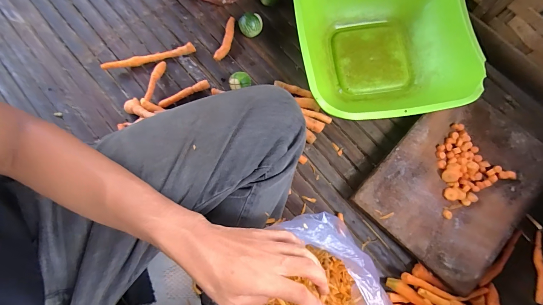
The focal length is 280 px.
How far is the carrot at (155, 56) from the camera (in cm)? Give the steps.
Endpoints: (102, 68), (194, 46)
True size ≈ 18.3 cm
Size in pixels = √((194 - 102)² + (68 - 46)²) = 95 px
Depth = focal length · true size / size in pixels = 280 · 18.3 / 95 = 53.9 cm
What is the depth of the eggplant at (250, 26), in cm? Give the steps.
Endpoints: (250, 12), (250, 38)
True size ≈ 5.0 cm
Size in pixels = 38 - 12 = 26 px
Depth = focal length · true size / size in pixels = 280 · 5.0 / 26 = 53.8 cm
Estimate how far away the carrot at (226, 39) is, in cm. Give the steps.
Endpoints: (233, 17), (216, 60)
True size ≈ 9.1 cm
Size in pixels = √((233 - 216)² + (60 - 17)²) = 46 px
Depth = focal length · true size / size in pixels = 280 · 9.1 / 46 = 55.4 cm
